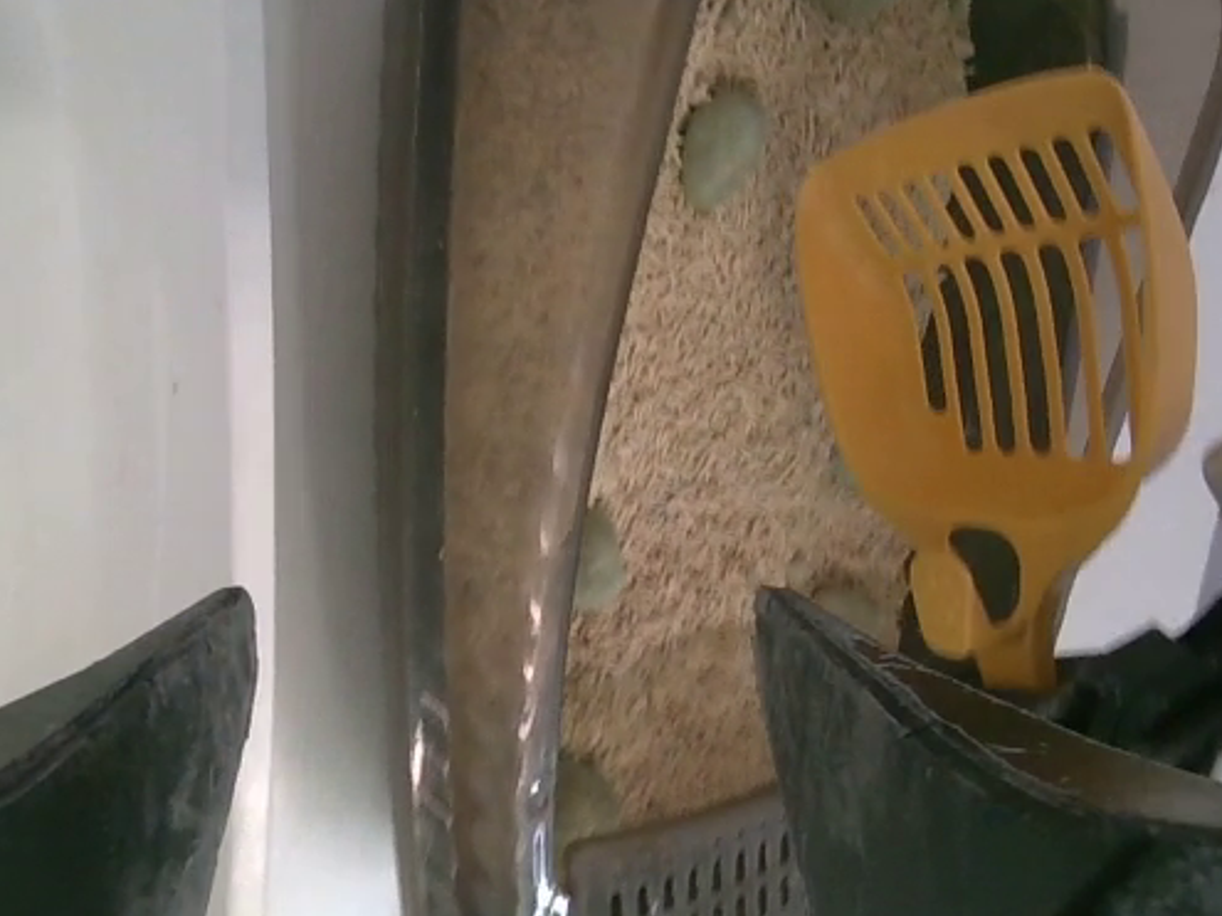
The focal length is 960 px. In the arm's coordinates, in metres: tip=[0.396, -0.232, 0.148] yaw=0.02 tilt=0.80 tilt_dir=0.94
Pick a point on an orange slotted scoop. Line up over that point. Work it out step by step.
Orange slotted scoop: at (993, 250)
Where the gripper would land: (252, 458)
Offset right in the picture ≈ 0.176 m
Offset up in the picture ≈ 0.050 m
Picture right, in the arm's axes = (cos(yaw), sin(yaw)) = (cos(0.02), sin(0.02)) = (1.000, 0.020)
Picture up, in the arm's axes = (-sin(yaw), cos(yaw)) = (-0.020, 1.000)
Move = offset right × picture right + offset up × picture up = 0.176 × (1.000, 0.020) + 0.050 × (-0.020, 1.000) = (0.175, 0.054) m
New position = tip + move = (0.396, -0.232) + (0.175, 0.054) = (0.571, -0.178) m
Distance to move = √(0.175² + 0.054²) = 0.183 m
Lined up before moving (within 0.02 m)? 0.183 ≥ 0.02, so no
